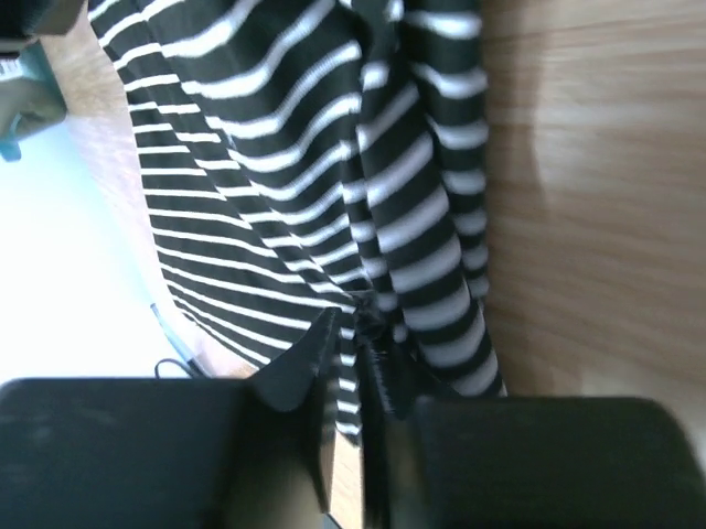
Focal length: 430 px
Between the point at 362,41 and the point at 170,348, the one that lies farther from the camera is the point at 170,348.
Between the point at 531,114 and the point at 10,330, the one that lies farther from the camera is the point at 10,330.
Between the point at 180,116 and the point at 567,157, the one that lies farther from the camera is the point at 180,116.
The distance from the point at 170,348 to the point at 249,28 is eighty-eight centimetres.
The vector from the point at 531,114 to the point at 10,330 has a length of eighty-nine centimetres.
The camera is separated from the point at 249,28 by ten centimetres.
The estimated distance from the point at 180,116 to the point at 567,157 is fifteen centimetres.
